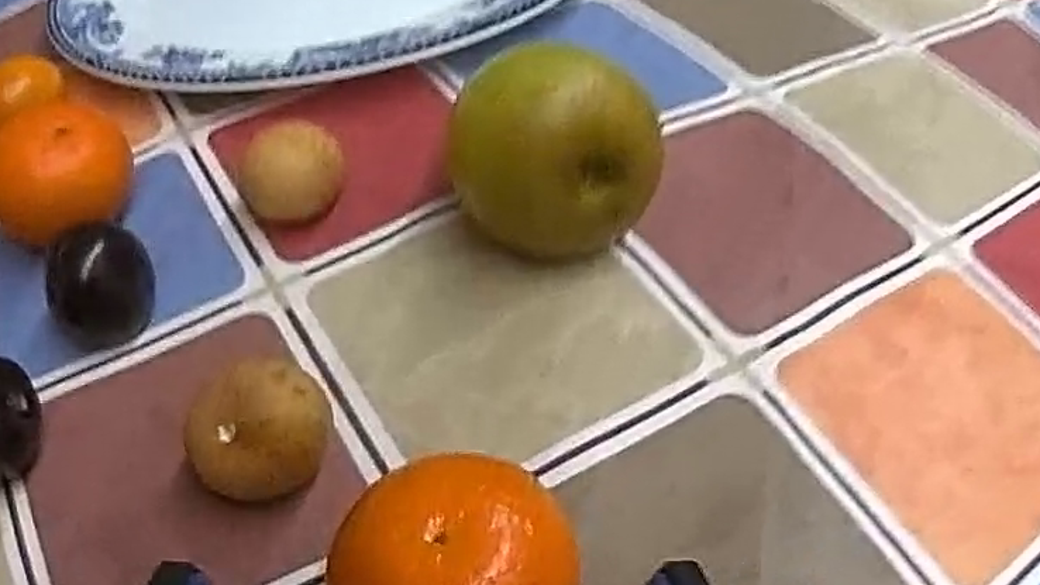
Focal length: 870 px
- If the orange mandarin seen at 454,575 were stacked directly on top of the brown fruit seen at 257,427, which way would the orange mandarin seen at 454,575 have to shift sideways in the image: left or right?
[a] right [b] left
- b
- If a plate must go to the left of both the orange mandarin seen at 454,575 and the brown fruit seen at 257,427 in the image, which one must it go beside, the orange mandarin seen at 454,575 or the brown fruit seen at 257,427?
[a] the orange mandarin [b] the brown fruit
- b
